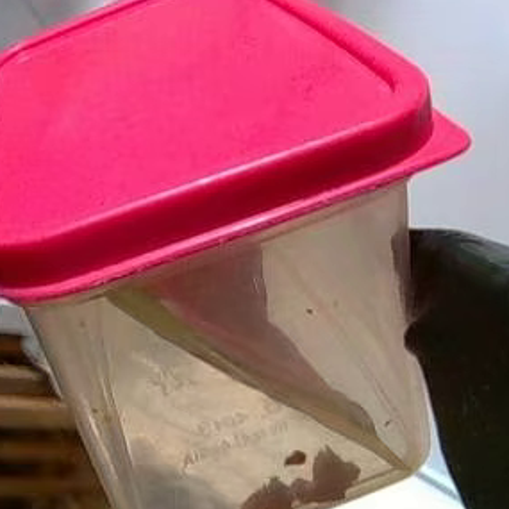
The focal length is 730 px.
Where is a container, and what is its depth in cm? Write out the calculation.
Position in the image: (195, 152)
Endpoints: (36, 330), (404, 182)
Apparent span = √((404 − 36)² + (330 − 182)²) = 397 px
Actual span ≈ 4.9 cm
Depth = focal length × actual span ÷ apparent span = 730 × 4.9 ÷ 397 = 9.0 cm
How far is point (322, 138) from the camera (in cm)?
8.2
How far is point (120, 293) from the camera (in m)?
0.089
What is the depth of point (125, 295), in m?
0.089
